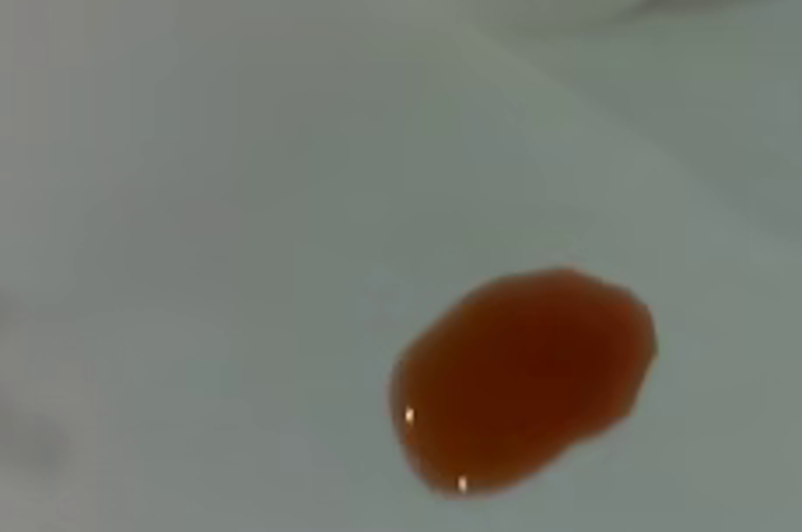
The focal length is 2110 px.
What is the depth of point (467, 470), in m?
0.301
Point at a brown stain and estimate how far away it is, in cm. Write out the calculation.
Location: (527, 372)
Edges: (404, 444), (637, 302)
Size in the image = √((637 − 404)² + (444 − 302)²) = 273 px
True size ≈ 4.0 cm
Distance = focal length × true size ÷ size in the image = 2110 × 4.0 ÷ 273 = 30.9 cm
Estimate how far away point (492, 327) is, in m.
0.311
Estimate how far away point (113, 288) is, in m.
0.321
